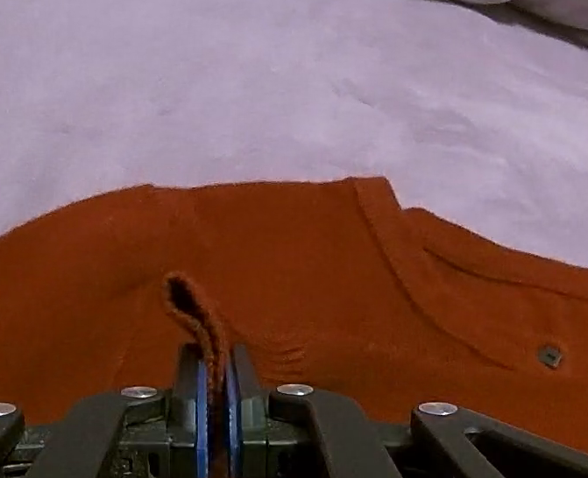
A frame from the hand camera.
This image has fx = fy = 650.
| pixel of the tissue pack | not visible |
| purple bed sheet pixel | column 31, row 80 |
